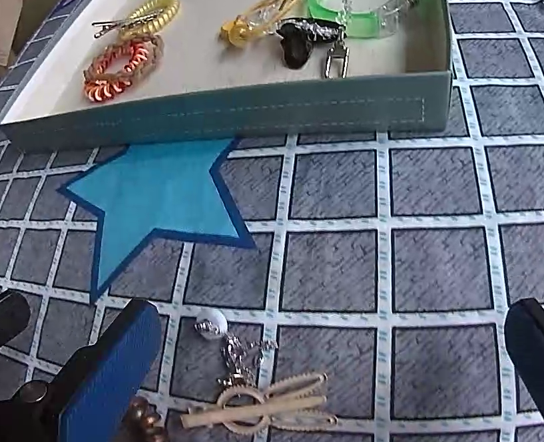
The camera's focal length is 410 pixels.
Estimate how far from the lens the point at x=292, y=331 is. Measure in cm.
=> About 15.0 cm.
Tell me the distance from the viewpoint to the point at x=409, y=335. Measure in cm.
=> About 13.5 cm.
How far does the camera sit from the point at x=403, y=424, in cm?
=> About 12.1 cm.
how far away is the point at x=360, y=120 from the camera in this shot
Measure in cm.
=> About 17.4 cm.
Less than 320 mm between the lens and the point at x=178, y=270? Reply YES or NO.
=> YES.
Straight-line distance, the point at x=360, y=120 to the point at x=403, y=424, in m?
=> About 0.125 m.
